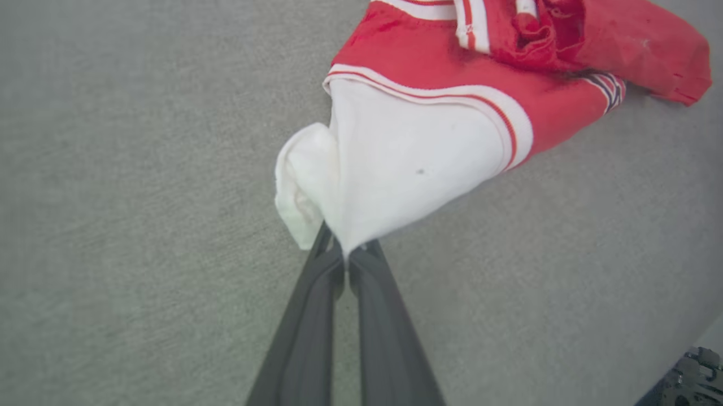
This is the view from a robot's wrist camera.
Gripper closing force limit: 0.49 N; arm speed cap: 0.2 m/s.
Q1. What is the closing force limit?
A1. 0.49 N

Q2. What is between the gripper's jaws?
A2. the white part of the cloth

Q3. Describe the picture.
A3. A dark gripper pinches the white edge of a crumpled red and white garment on a plain grey surface, with part of a dark mechanical object at the lower right.

Q4. Quick one: depth of the spot at pixel [406, 247]? Tell me briefly.
A4. Around 5.9 inches.

Q5. please estimate depth for the spot at pixel [252, 373]
Tell me briefly.
A5. Around 5.0 inches.

Q6. I want to know how far the garment @ [418, 141] is from the camera. Tell me briefly.
A6. Depth: 4.4 inches.

Q7. Can you tell if the spot at pixel [536, 276] is closer to the camera than the spot at pixel [152, 388]? Return a boolean.
A7. False

